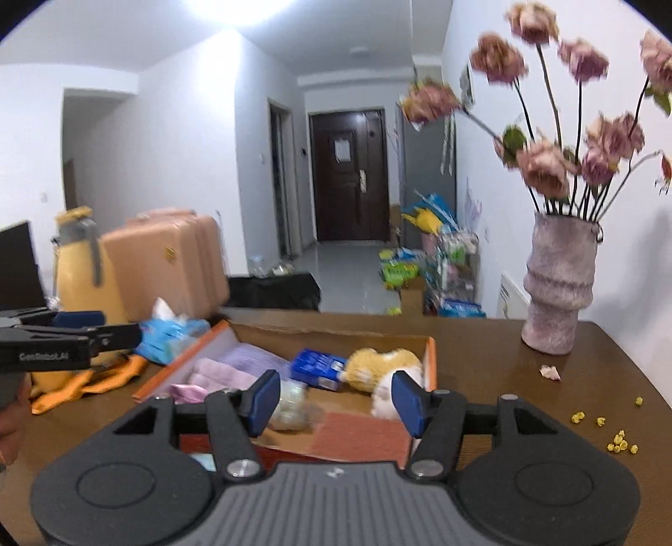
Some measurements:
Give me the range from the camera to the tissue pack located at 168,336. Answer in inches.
19.2 inches.
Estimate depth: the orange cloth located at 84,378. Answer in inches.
17.0 inches.
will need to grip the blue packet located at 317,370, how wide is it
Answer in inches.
2.9 inches.
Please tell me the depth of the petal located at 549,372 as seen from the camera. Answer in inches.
15.6 inches.
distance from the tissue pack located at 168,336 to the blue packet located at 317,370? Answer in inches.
10.9 inches.
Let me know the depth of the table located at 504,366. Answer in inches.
17.5 inches.
